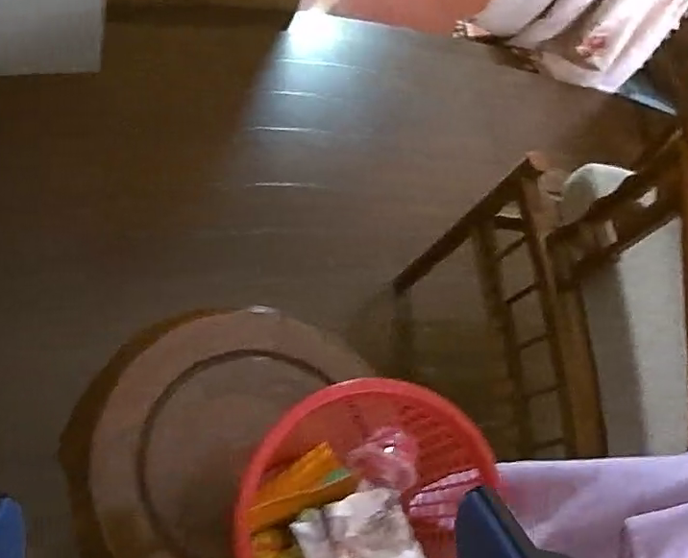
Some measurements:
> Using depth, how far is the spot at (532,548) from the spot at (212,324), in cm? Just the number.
51.2
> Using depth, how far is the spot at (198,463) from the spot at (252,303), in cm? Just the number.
52.9
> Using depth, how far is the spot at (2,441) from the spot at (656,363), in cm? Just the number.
92.9
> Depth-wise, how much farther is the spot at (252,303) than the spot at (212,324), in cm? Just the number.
45.2
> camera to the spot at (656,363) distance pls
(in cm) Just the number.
63.9
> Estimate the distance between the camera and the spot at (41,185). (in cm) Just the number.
97.3
